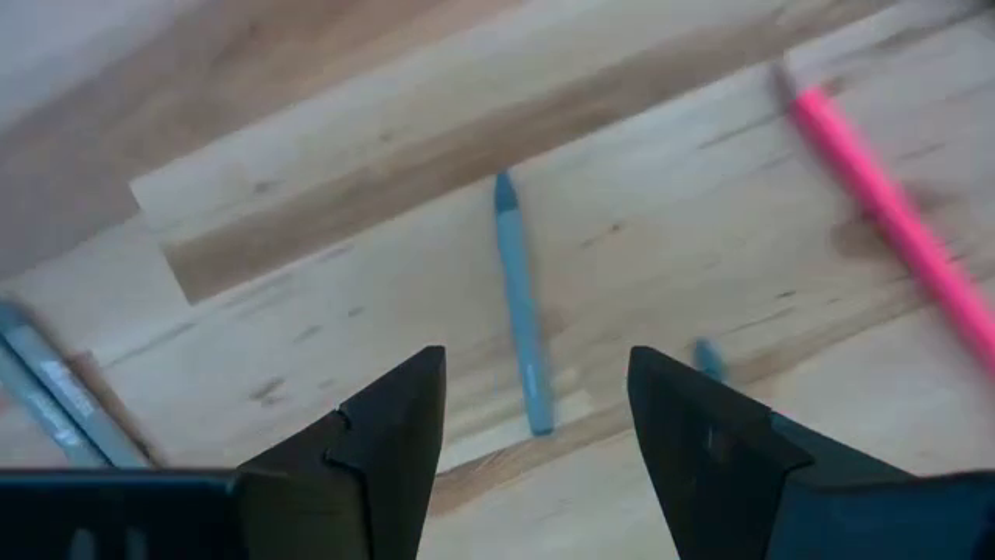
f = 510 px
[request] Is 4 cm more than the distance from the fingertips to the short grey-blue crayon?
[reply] nope
